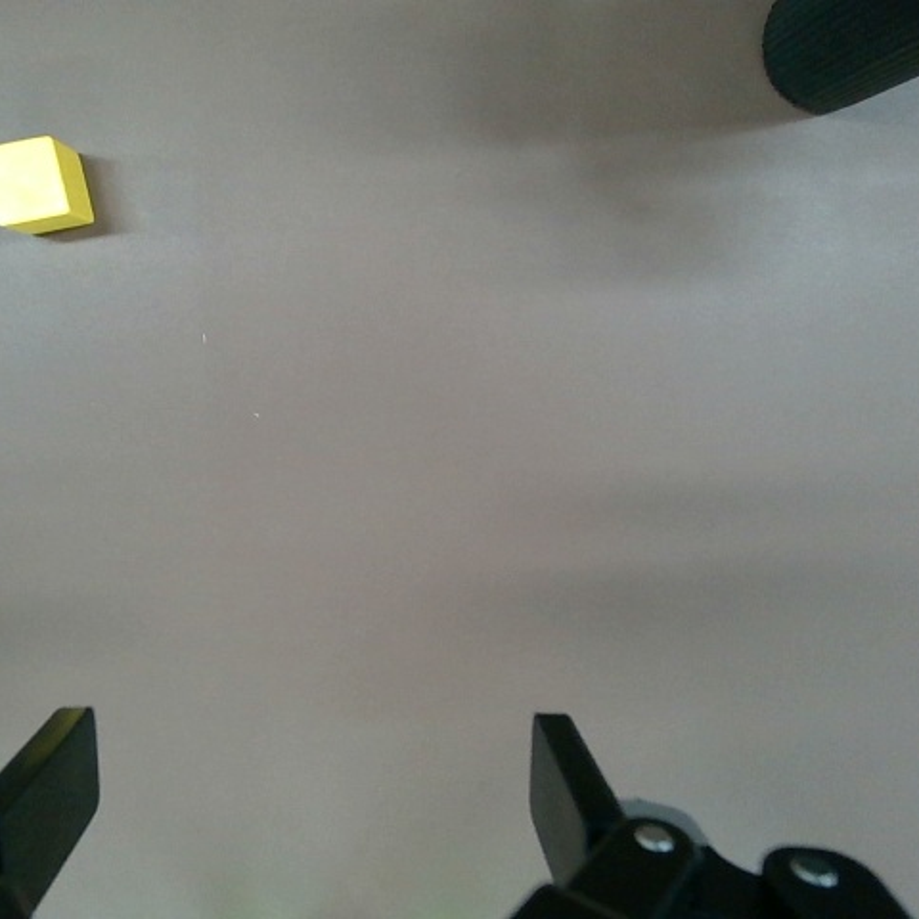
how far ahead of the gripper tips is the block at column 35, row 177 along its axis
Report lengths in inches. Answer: 13.3
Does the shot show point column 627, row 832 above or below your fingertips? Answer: below
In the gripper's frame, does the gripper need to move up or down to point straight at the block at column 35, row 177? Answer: up
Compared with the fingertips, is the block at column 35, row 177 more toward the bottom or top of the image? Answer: top
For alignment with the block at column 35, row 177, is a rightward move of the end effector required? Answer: nope
